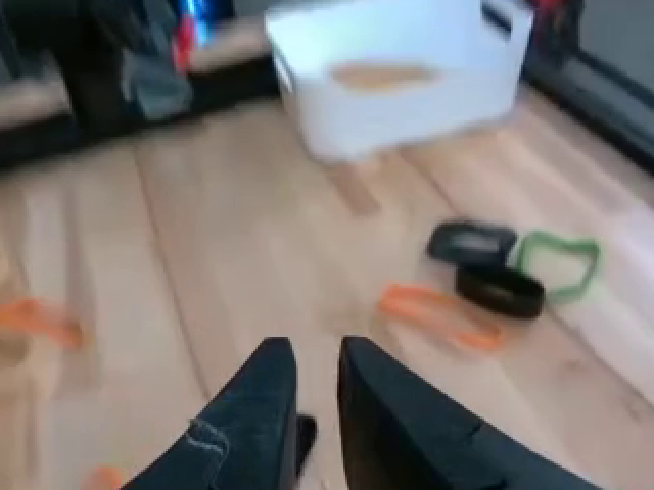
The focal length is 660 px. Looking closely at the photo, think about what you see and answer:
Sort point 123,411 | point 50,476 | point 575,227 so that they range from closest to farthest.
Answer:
1. point 50,476
2. point 123,411
3. point 575,227

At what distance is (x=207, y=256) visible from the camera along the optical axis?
0.47m

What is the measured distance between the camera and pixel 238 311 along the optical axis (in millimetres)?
432

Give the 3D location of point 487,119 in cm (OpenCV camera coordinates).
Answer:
(13.2, -10.4, 56.9)

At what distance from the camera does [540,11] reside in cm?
190.1

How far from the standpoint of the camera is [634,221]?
464mm

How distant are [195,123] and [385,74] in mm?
182

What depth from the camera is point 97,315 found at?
0.44 meters

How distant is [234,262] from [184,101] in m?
0.22

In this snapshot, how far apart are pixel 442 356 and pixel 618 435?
98mm

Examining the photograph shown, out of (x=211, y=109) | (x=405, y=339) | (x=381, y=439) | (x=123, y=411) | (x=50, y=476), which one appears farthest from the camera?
(x=211, y=109)

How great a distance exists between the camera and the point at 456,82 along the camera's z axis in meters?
0.53

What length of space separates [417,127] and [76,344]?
1.031 ft

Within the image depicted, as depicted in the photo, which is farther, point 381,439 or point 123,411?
point 123,411

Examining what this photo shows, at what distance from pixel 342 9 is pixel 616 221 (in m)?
0.29

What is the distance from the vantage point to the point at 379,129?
21.21 inches

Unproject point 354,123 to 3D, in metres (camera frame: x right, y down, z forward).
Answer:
(0.020, -0.095, 0.529)

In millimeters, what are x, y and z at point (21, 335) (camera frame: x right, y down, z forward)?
(-206, 61, 427)

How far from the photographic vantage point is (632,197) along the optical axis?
48.2cm

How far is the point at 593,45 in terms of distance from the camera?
241.9 centimetres

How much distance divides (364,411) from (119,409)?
327mm

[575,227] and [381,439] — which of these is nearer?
[381,439]

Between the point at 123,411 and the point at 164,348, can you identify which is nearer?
the point at 123,411
